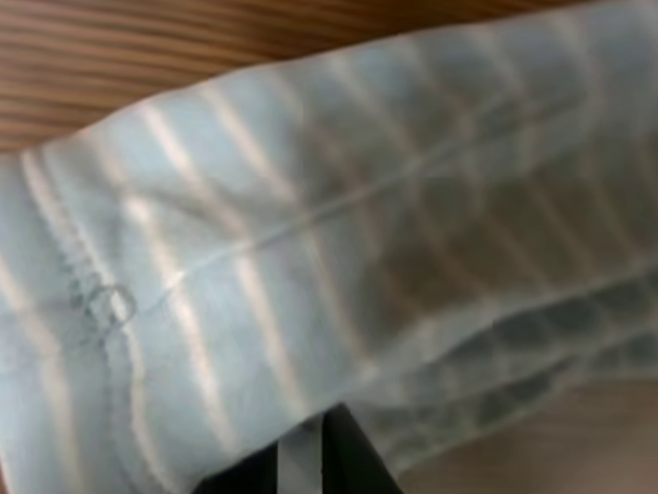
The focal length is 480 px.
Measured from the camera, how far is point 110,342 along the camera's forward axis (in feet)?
0.31

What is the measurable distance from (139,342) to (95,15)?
2.35 inches

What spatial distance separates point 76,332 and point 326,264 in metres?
0.05

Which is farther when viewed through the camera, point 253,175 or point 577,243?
point 577,243

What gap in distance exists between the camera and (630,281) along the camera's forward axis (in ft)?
0.40

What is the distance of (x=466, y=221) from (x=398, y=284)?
0.79 inches

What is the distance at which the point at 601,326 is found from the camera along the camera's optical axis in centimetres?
12.3

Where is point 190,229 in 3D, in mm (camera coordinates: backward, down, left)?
(-90, -3, 27)

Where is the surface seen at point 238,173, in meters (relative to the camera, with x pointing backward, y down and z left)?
(-0.088, -0.014, 0.017)

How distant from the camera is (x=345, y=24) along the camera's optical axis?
0.09 meters

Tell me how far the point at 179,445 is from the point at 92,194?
0.184 ft

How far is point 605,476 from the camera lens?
0.16 m

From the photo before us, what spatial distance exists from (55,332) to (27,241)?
0.061 ft

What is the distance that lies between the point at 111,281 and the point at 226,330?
0.02 meters

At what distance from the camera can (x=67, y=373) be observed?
0.303ft

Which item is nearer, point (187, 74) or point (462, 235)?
point (187, 74)

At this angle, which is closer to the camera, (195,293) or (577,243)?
(195,293)

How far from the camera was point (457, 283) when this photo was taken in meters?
0.11

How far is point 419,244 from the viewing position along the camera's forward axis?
4.09 inches

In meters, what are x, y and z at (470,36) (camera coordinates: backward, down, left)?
(-0.089, -0.038, -0.026)

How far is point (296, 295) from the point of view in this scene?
0.10 meters
